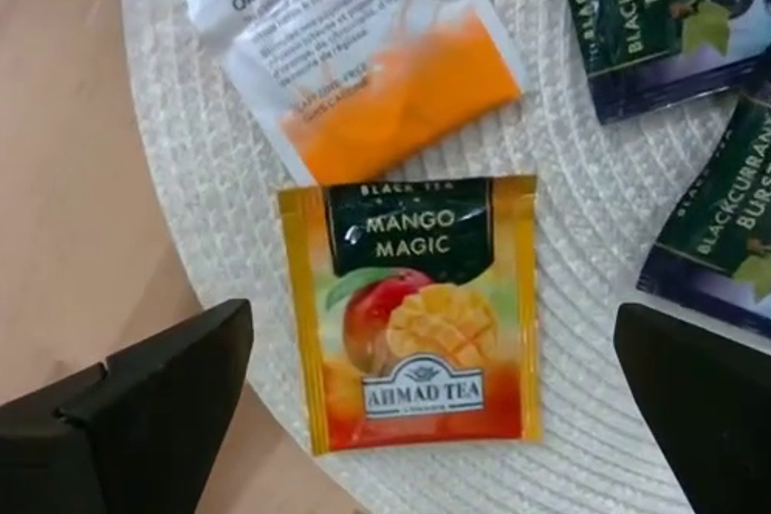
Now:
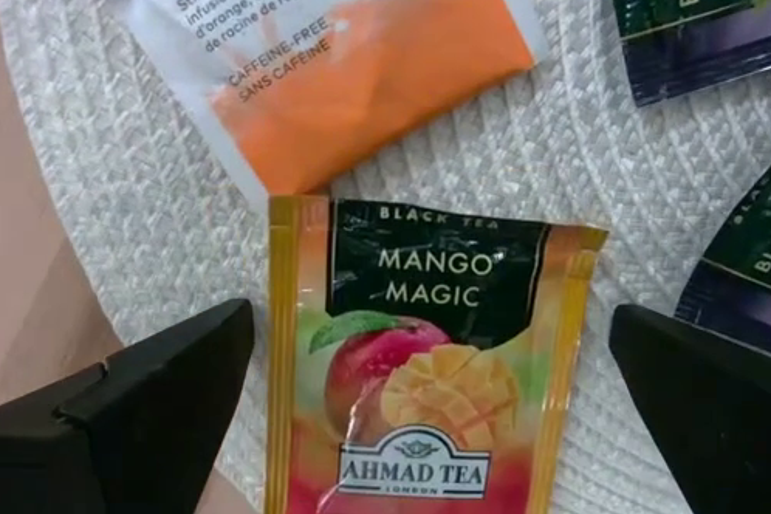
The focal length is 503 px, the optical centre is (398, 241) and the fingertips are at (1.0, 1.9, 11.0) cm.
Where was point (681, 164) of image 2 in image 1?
[635, 169]
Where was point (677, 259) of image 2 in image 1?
[635, 243]
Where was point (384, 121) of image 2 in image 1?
[409, 136]
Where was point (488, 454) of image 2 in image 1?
[480, 370]
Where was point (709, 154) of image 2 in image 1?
[656, 161]
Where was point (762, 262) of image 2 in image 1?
[702, 245]
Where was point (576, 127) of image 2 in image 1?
[553, 141]
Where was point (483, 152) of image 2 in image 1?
[483, 161]
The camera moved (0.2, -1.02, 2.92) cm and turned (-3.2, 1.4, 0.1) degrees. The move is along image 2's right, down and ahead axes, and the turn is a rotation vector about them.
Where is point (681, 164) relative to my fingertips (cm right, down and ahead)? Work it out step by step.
Match in image 1: (635, 169)
Lens distortion: small
Without the rotation = (635, 169) rotated by (3.2, -1.4, -0.1) degrees = (622, 141)
Disparity in x = 622 - 681 = -59 px
Pixels from centre = 622 - 398 = 224 px
Depth = (focal length × move right - pixels from centre × move ahead) / disparity = (503 × 0.2 - 224 × 2.92) / (-59) = (100.6 - 654.08) / (-59) = -553.48 / (-59) = 9.4 cm
Right of the camera = (x - centre x) × depth / focal length = (681 - 398) × 9.4 / 503 = 5.3 cm
Down from the camera = (y - centre y) × depth / focal length = (164 - 241) × 9.4 / 503 = -1.4 cm
From the fingertips = (right, down, depth) - fingertips = (5.3, -1.4, 9.4) - (1.0, 1.9, 11.0) = (4.3, -3.3, -1.6) cm
Between the fingers? no
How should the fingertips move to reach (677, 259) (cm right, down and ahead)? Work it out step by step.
Match in image 1: (635, 243)
Lens distortion: small
Without the rotation = (635, 243) rotated by (3.2, -1.4, -0.1) degrees = (620, 215)
Disparity in x = 620 - 677 = -57 px
Pixels from centre = 620 - 398 = 222 px
Depth = (focal length × move right - pixels from centre × move ahead) / disparity = (503 × 0.2 - 222 × 2.92) / (-57) = (100.6 - 648.24) / (-57) = -547.64 / (-57) = 9.6 cm
Right of the camera = (x - centre x) × depth / focal length = (677 - 398) × 9.6 / 503 = 5.3 cm
Down from the camera = (y - centre y) × depth / focal length = (259 - 241) × 9.6 / 503 = 0.3 cm
From the fingertips = (right, down, depth) - fingertips = (5.3, 0.3, 9.6) - (1.0, 1.9, 11.0) = (4.3, -1.6, -1.4) cm
Between the fingers? no
